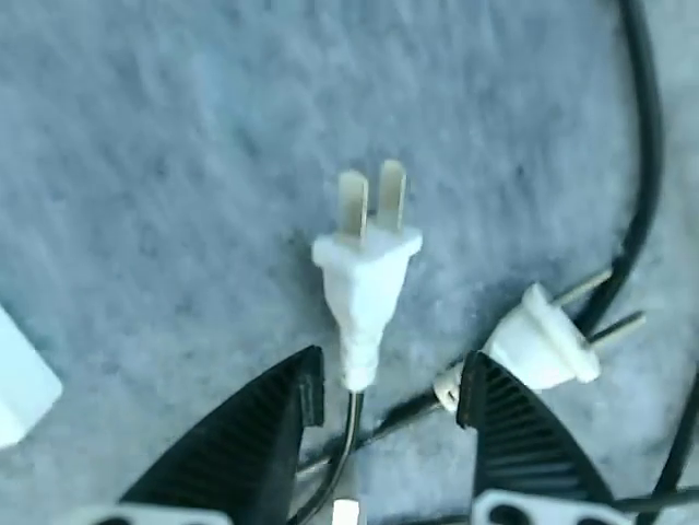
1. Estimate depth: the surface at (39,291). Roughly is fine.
0.11 m
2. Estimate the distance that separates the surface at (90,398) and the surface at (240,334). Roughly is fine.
0.04 m
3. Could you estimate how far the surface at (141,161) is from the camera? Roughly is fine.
0.10 m
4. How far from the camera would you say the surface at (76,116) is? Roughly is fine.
0.10 m
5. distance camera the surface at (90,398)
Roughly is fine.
0.13 m
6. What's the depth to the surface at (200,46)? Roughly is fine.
0.09 m
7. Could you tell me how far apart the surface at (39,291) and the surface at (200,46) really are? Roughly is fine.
0.07 m
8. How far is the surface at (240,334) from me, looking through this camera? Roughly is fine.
0.12 m
